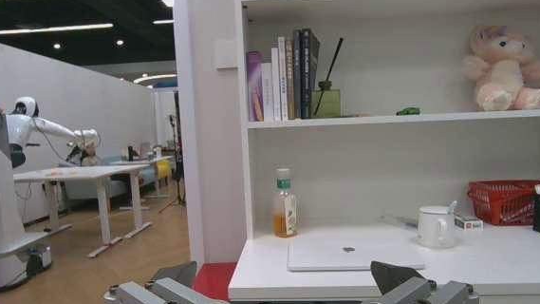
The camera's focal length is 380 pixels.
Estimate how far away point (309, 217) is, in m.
1.340
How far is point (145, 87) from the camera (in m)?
6.739
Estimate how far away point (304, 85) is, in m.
1.091
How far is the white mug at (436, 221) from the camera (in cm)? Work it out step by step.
True span ≈ 11.0 cm
Edge pixels: (435, 205), (438, 248)
Apparent span = √((438 - 435)² + (248 - 205)²) = 43 px
Distance = focal length × true span / apparent span = 380 × 11.0 / 43 = 97.2 cm
